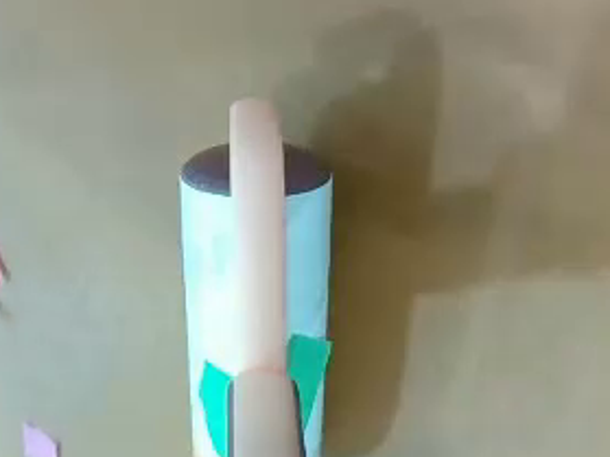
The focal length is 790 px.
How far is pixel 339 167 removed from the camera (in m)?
0.236

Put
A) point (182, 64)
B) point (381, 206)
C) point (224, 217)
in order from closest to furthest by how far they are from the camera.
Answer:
point (224, 217) < point (381, 206) < point (182, 64)

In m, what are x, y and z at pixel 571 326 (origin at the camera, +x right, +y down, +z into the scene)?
(0.073, 0.025, 0.206)

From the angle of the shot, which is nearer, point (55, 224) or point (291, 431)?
point (291, 431)

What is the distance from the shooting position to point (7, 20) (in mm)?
308

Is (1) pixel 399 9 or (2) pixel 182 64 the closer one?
(1) pixel 399 9

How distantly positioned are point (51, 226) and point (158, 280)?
62mm

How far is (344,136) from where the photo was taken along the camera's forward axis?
0.233 metres

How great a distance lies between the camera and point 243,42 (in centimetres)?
24.6

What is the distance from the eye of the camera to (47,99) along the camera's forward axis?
0.999ft

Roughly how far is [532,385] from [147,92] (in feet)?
0.529

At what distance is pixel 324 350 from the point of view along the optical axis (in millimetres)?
216

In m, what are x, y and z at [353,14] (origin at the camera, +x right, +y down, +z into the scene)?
(0.014, -0.062, 0.223)

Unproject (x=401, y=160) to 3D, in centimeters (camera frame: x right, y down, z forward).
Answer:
(2.7, -2.0, 22.5)

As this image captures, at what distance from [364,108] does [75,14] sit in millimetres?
126

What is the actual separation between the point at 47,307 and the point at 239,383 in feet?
0.577

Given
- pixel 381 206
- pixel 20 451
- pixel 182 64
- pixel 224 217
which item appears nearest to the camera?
pixel 224 217

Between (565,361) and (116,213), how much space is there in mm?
172

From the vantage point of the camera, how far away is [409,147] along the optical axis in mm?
222

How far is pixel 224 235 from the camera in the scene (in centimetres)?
19.9

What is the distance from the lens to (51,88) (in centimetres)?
30.1

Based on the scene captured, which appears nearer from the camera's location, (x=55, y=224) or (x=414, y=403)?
(x=414, y=403)

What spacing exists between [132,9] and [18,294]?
14.8cm
